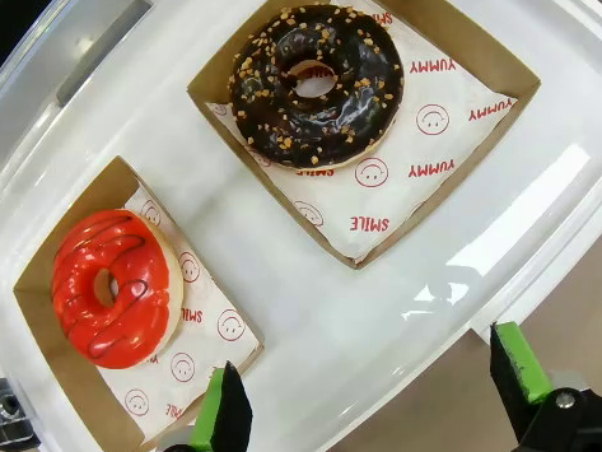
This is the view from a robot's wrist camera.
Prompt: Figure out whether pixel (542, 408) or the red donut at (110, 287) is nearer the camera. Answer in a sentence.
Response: Out of the red donut at (110, 287) and pixel (542, 408), closest to the camera is pixel (542, 408).

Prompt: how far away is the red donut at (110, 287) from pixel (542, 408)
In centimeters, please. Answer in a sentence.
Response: The 3D distance between pixel (542, 408) and the red donut at (110, 287) comes to 23.6 centimeters.

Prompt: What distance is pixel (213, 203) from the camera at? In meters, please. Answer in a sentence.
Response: The estimated depth of pixel (213, 203) from the camera is 0.254 meters.

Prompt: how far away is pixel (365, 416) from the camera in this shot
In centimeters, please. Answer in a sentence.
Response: Pixel (365, 416) is at a depth of 22.8 centimeters.

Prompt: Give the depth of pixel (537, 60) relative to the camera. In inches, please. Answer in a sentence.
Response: Along the camera's viewing axis, pixel (537, 60) is 9.2 inches out.

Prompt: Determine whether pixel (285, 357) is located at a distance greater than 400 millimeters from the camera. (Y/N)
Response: N

